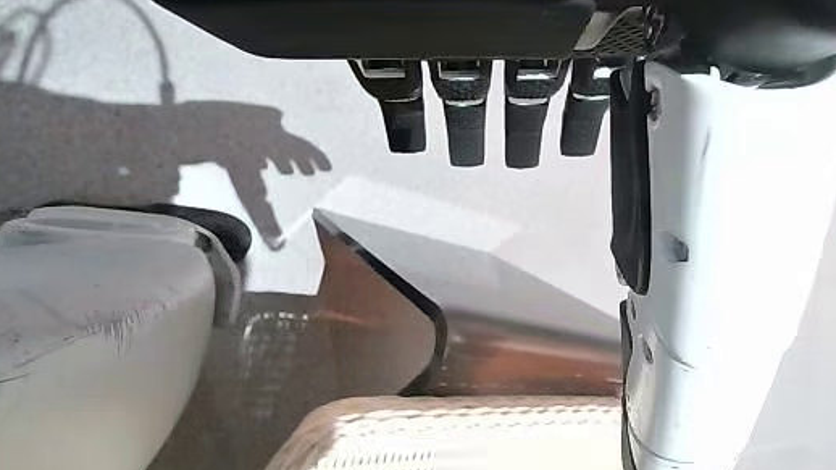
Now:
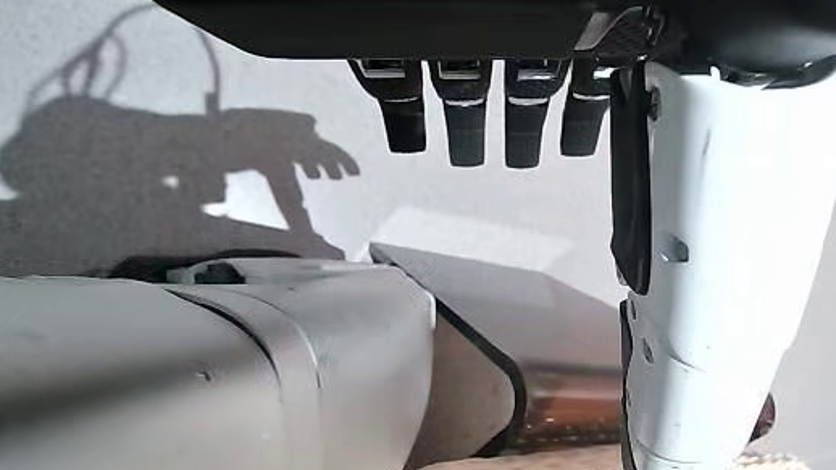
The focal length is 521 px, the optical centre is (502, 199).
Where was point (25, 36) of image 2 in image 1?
out of view
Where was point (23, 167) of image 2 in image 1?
out of view
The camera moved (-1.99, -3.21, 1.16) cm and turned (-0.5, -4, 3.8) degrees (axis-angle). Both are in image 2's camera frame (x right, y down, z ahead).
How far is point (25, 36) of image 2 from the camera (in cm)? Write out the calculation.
Match in image 1: out of view, so can't triangulate
Depth by eye ≈ 45.2 cm
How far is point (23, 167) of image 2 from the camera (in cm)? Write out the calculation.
Match in image 1: out of view, so can't triangulate
Depth by eye ≈ 45.2 cm
